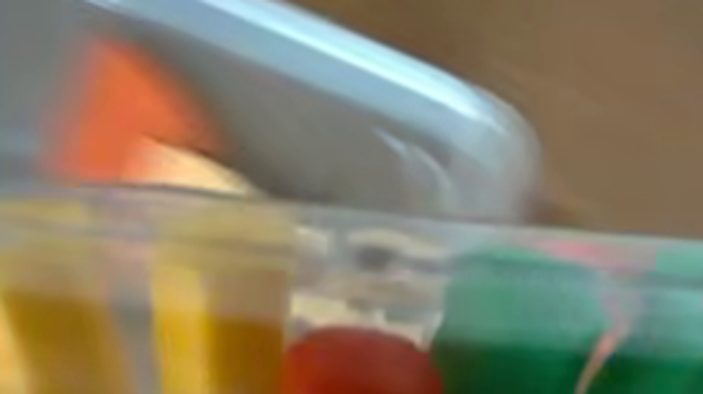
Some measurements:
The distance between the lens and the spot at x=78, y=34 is 15.8 inches.
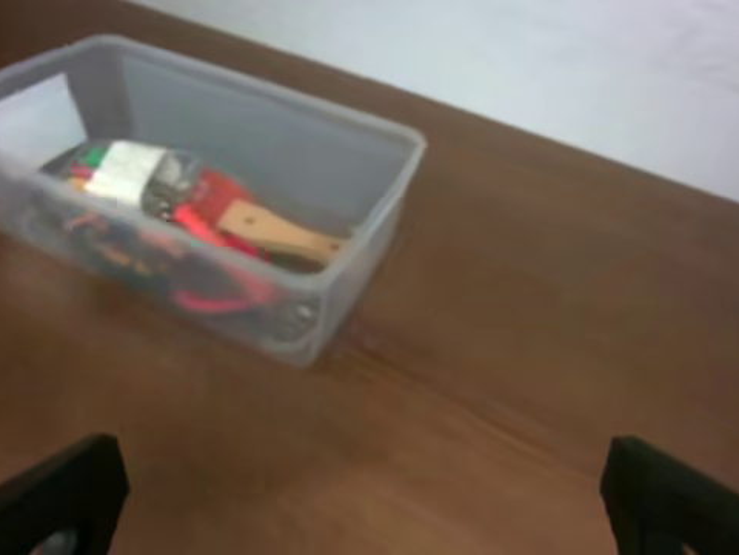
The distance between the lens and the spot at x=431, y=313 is 15.4 inches.
